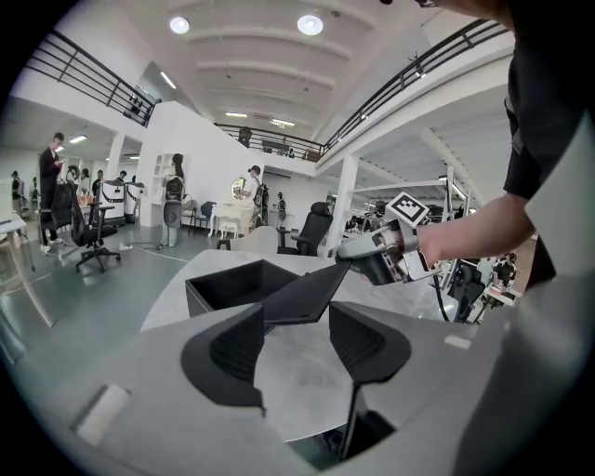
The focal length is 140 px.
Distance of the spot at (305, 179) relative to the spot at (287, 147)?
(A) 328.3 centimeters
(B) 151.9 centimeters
B
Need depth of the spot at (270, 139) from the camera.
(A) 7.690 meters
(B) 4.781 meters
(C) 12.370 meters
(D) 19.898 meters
B
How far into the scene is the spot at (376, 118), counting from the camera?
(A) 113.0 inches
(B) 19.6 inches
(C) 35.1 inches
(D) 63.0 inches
D
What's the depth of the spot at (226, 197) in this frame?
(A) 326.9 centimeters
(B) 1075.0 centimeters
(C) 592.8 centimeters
A
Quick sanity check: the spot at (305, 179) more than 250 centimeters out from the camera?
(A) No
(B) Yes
B
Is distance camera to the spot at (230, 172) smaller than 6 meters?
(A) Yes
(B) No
A
